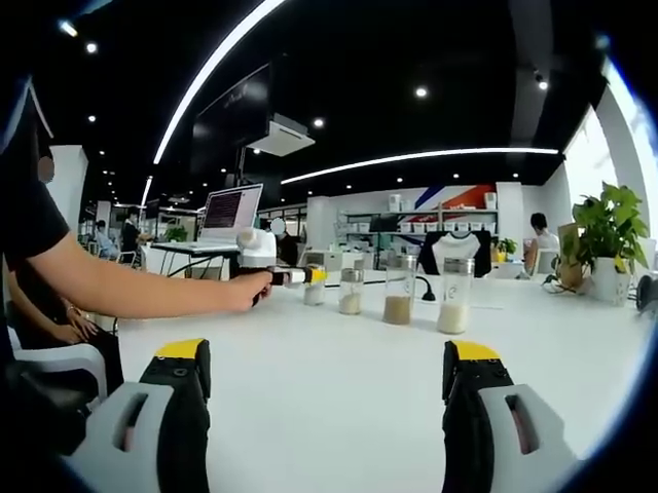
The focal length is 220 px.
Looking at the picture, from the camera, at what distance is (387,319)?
0.358 metres

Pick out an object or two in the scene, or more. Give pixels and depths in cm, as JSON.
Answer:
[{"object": "laptop", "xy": [232, 213], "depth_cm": 80.5}]

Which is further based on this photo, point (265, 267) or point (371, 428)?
point (265, 267)

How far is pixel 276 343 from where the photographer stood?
26.5cm

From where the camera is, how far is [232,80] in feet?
6.737

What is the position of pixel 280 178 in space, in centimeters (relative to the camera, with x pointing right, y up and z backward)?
(-46.0, 67.3, -203.5)

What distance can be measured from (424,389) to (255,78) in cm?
98.8

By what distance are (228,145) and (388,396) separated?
89.0cm

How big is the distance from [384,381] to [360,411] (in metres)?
0.053

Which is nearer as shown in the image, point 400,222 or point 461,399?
point 461,399

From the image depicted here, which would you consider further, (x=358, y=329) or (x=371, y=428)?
(x=358, y=329)

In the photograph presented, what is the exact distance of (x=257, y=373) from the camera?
0.187 meters

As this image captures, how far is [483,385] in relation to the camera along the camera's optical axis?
5.6 centimetres

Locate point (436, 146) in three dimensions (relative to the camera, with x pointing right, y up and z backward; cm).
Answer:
(217.0, 198.5, -358.1)

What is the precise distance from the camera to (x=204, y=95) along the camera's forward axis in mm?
2207

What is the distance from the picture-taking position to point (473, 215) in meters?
4.058

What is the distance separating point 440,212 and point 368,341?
493.3cm

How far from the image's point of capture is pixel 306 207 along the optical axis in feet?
19.465
